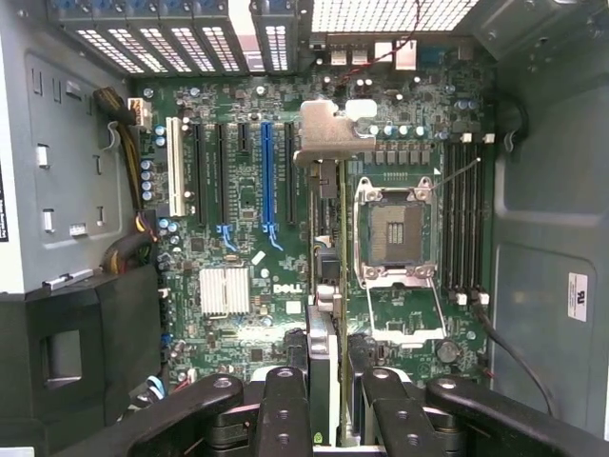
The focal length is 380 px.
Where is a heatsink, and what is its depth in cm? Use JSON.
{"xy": [225, 286], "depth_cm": 33.9}
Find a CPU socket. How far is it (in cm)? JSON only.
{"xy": [392, 216], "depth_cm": 34.2}
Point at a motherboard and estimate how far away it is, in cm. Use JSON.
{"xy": [252, 224], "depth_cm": 34.3}
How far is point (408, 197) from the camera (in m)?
0.341
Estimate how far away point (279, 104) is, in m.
0.334
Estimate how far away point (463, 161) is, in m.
0.339
